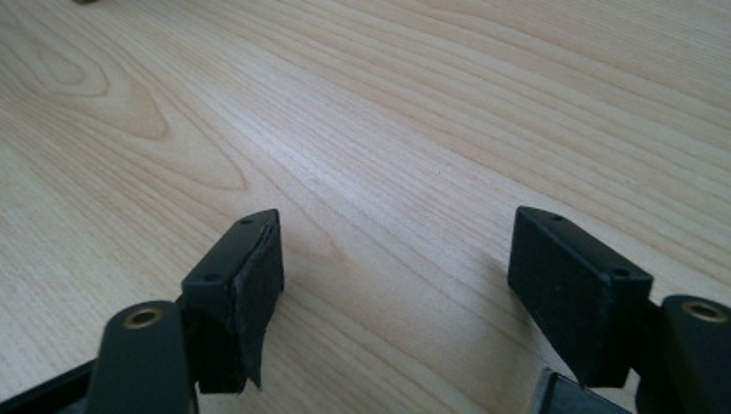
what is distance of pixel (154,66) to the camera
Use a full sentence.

Pixel (154,66) has a depth from the camera of 156 mm.

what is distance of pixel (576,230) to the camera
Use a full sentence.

Pixel (576,230) has a depth from the camera of 79 mm.

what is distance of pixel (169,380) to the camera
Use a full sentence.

Pixel (169,380) has a depth from the camera of 49 mm.

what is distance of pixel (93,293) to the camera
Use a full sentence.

Pixel (93,293) has a depth from the camera of 108 mm.

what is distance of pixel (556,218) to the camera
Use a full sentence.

Pixel (556,218) has a depth from the camera of 85 mm.

